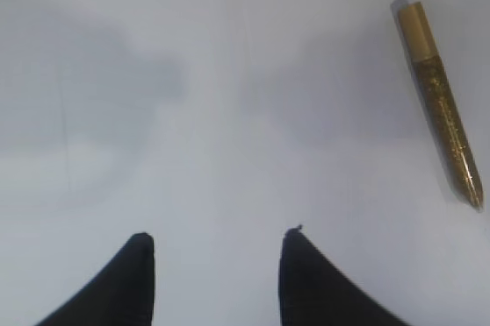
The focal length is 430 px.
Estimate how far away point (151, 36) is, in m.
0.230
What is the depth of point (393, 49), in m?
0.249
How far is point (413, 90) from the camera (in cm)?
25.3
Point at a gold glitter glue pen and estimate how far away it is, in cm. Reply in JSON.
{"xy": [438, 102], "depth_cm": 24.6}
